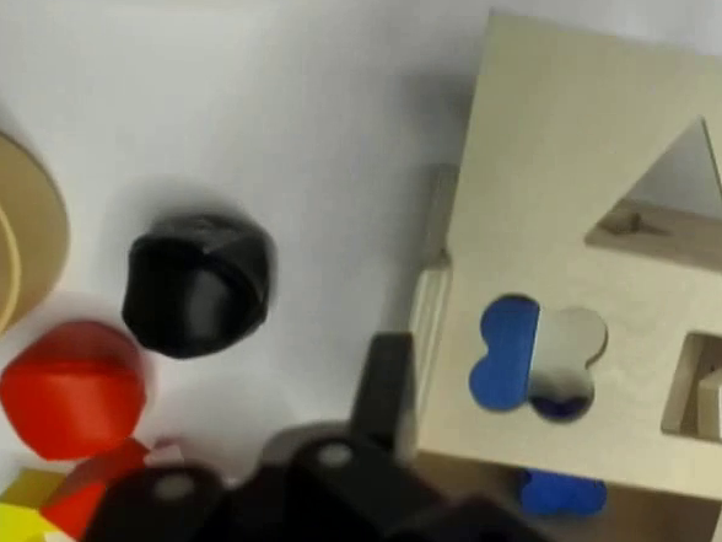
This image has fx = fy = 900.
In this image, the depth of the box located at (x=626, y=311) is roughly 251 mm.
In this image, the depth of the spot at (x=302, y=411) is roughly 424 mm.
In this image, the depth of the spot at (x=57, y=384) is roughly 383 mm.
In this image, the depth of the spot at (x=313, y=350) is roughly 414 mm.
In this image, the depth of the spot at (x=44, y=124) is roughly 392 mm.
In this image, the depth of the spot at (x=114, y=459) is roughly 418 mm.
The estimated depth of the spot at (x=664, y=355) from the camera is 253 mm.
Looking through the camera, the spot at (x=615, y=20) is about 351 mm away.
